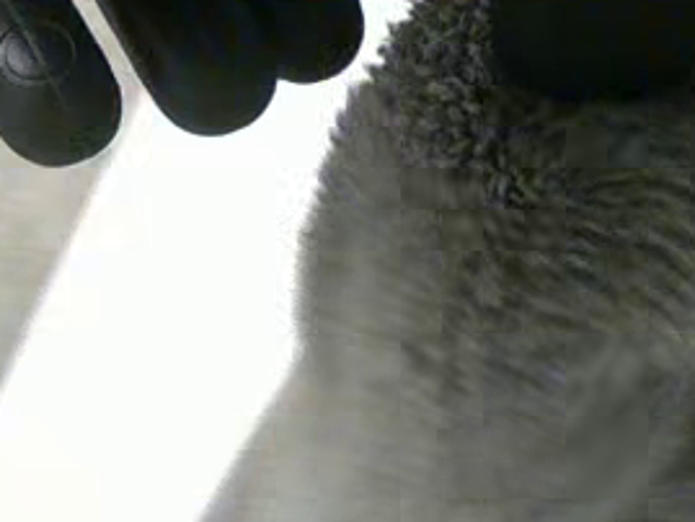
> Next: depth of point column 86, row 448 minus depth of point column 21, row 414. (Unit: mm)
-116 millimeters
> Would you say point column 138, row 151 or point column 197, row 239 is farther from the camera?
point column 138, row 151
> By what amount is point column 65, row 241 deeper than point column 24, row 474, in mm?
181 millimeters
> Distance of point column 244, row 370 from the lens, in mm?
358 millimeters
